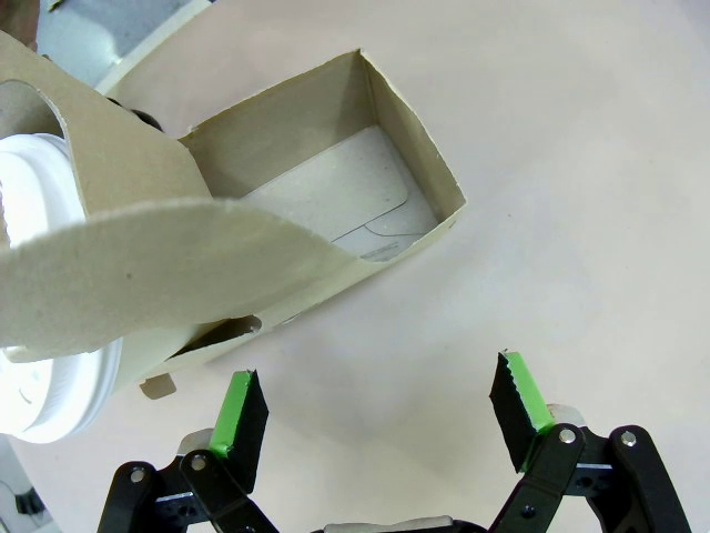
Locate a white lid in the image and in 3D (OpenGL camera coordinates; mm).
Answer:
(44, 378), at (-84, -29, -83)

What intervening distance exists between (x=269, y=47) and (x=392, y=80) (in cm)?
9.7

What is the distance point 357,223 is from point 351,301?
4.7 cm

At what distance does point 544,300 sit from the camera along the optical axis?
0.224 meters

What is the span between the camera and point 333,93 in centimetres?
18.7

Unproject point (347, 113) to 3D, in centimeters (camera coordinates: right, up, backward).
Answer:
(-0.4, 8.8, -21.3)

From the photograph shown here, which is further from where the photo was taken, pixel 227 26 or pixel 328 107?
pixel 227 26

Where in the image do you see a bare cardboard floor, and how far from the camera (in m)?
[334,205], 0.246 m

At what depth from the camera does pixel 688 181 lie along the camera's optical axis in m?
0.210

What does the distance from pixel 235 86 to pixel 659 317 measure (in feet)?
1.098

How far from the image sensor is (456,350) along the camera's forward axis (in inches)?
9.08

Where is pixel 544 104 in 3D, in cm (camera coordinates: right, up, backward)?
(12.5, 11.0, -23.0)

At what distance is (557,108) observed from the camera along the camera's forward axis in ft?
0.749

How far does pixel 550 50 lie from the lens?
0.230 meters

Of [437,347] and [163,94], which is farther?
[163,94]

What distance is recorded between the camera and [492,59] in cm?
23.6

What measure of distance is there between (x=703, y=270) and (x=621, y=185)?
9.0cm

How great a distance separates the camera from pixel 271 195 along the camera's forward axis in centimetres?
25.2

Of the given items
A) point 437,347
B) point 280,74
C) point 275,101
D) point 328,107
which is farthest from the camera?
point 280,74
